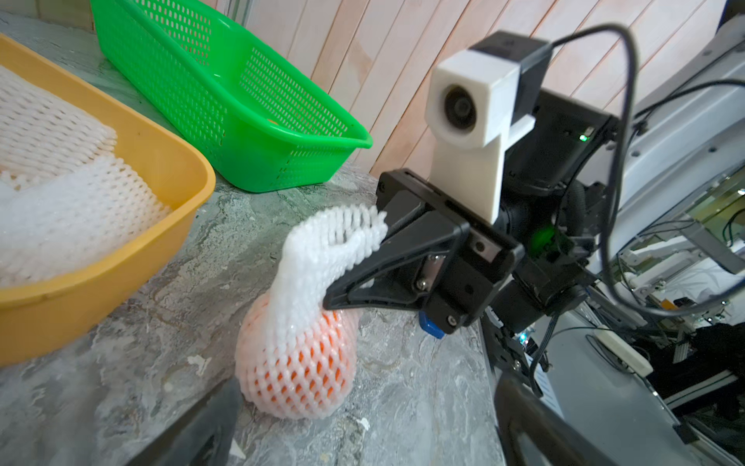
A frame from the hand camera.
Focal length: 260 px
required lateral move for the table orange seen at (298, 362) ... left
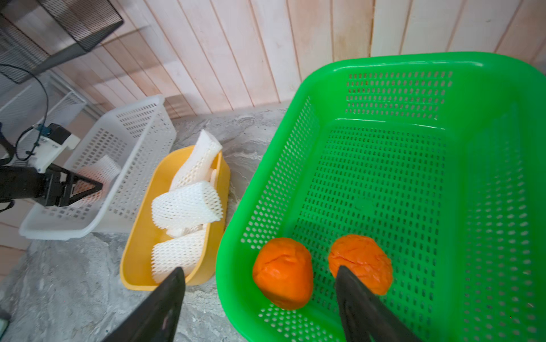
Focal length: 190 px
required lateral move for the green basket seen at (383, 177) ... right
